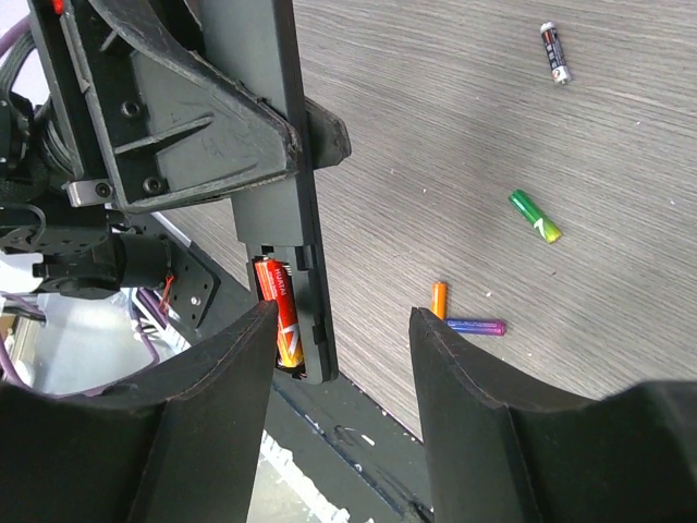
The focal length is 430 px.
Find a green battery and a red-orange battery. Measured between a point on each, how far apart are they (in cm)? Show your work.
Green battery: at (518, 198), depth ~ 28.7 cm
Red-orange battery: at (272, 275), depth ~ 15.7 cm
Gap in the image plane ~ 15.0 cm
Depth gap = 28.7 - 15.7 = 13.0 cm
Straight-line distance = sqrt(gap in the image plane**2 + depth gap**2) = sqrt(15.0**2 + 13.0**2) = 19.8 cm
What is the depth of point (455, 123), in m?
0.32
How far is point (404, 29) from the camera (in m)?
0.35
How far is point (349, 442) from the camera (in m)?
0.37
